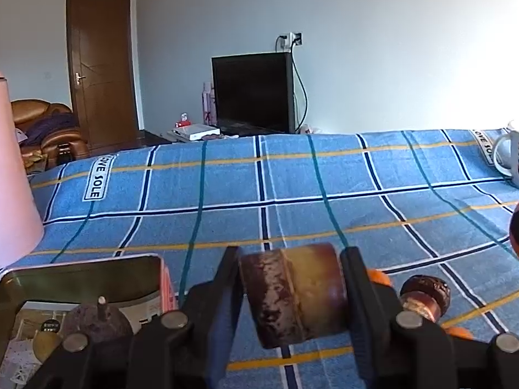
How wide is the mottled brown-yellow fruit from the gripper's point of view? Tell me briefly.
To fit around the mottled brown-yellow fruit, the fingers should spread 2.9 centimeters.
